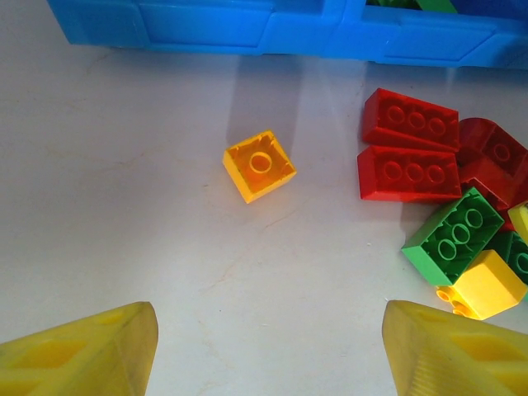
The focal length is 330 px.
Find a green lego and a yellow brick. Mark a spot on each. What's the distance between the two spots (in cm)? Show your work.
Green lego: pixel (454, 235), depth ~ 20.2 cm
Yellow brick: pixel (257, 164), depth ~ 18.7 cm
Difference in the image plane ~ 13.0 cm
Depth difference = 20.2 - 18.7 = 1.5 cm
Distance = sqrt(difference in the image plane**2 + depth difference**2) = sqrt(13.0**2 + 1.5**2) = 13.1 cm
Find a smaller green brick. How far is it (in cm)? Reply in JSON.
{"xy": [510, 247], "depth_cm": 20.5}
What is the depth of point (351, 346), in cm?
19.1
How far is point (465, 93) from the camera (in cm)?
26.6
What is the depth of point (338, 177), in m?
0.22
